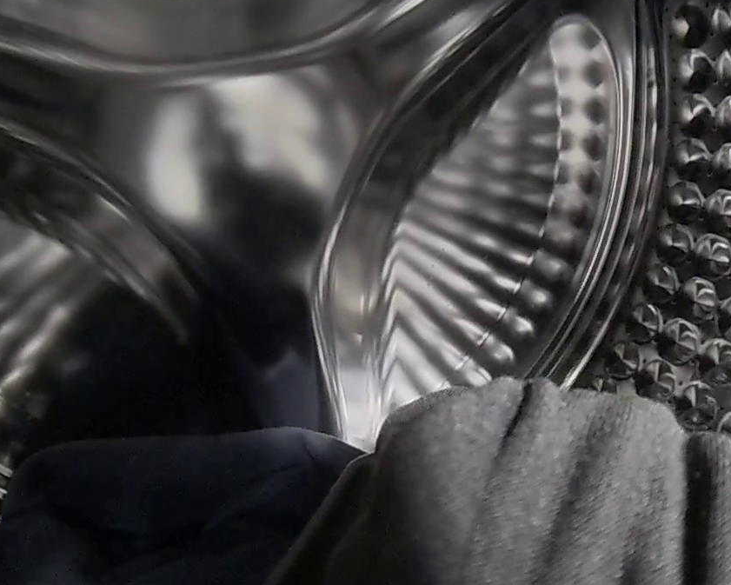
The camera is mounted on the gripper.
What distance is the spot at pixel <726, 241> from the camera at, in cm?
The depth is 20.8 cm.

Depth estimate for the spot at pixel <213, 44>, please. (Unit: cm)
Around 14.5 cm.

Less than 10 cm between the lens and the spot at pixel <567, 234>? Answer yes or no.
no

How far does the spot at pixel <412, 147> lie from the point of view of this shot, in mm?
It's 184 mm away.

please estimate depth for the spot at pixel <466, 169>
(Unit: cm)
Looks like 21.5 cm.

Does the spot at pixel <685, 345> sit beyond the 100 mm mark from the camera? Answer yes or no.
yes

